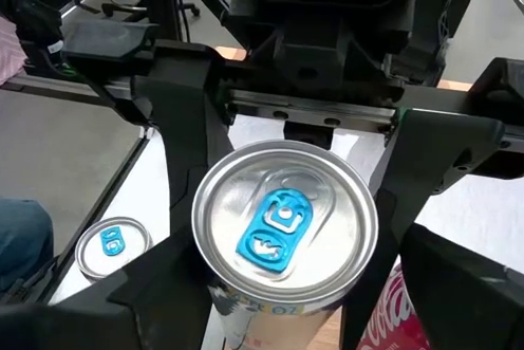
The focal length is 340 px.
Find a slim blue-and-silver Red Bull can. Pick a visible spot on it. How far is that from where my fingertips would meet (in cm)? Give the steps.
Where the fingertips would meet: pixel (304, 248), depth ≈ 10.9 cm
Slim blue-and-silver Red Bull can: pixel (284, 215), depth ≈ 9.1 cm
Ahead = object depth − fingertip depth = 9.1 − 10.9 = -1.8 cm
Right of the fingertips ≈ -0.7 cm
Down from the fingertips ≈ -1.2 cm
Distance = √(ahead² + right² + down²) = √((-1.8)² + (-0.7)² + (-1.2)²) = 2.3 cm
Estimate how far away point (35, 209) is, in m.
0.697
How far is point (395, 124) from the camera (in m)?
0.114
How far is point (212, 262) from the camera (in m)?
0.084
